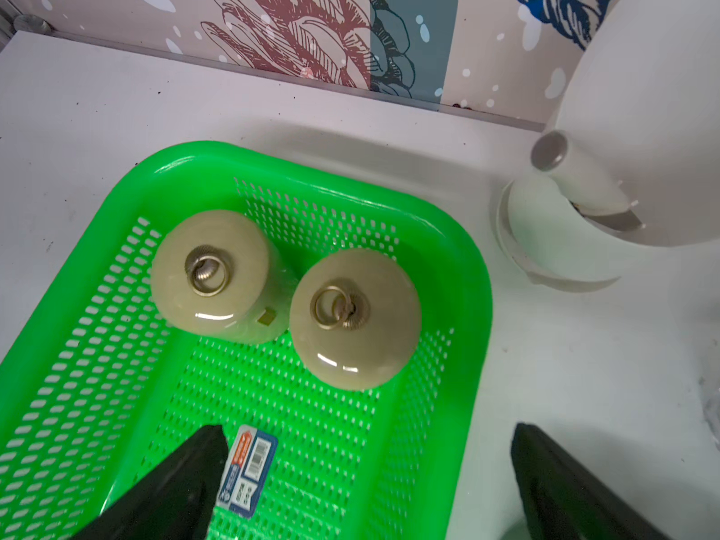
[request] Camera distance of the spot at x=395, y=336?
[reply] 16.9 cm
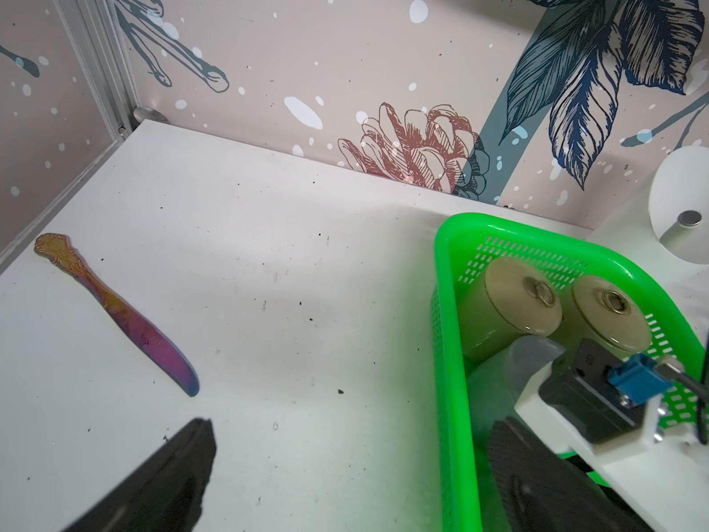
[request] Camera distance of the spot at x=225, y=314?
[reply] 29.9 cm
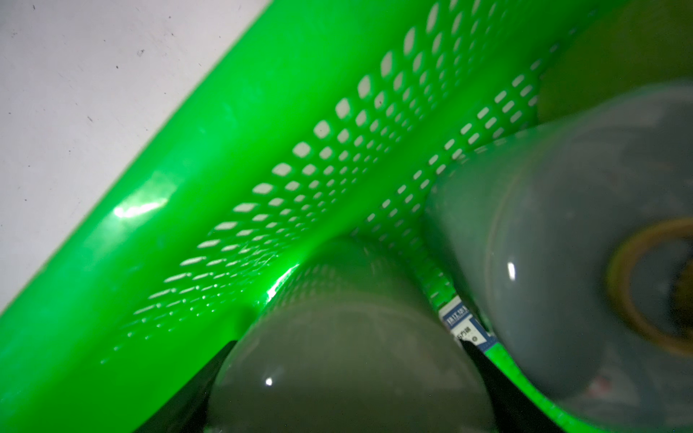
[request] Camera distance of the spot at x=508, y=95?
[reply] 12.8 cm
